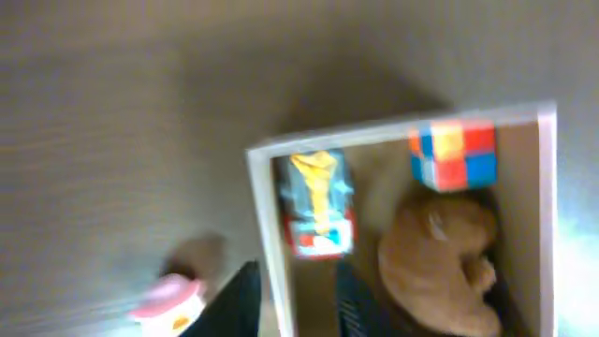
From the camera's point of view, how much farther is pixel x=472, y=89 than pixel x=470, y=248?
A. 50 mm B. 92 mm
A
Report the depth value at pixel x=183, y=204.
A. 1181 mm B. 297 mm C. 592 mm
B
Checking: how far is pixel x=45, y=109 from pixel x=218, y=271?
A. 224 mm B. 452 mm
A
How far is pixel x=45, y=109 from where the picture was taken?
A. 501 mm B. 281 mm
B
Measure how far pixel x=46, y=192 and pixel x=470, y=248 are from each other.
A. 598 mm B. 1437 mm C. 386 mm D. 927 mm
C
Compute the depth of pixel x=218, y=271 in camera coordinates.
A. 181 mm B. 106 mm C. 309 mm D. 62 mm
C
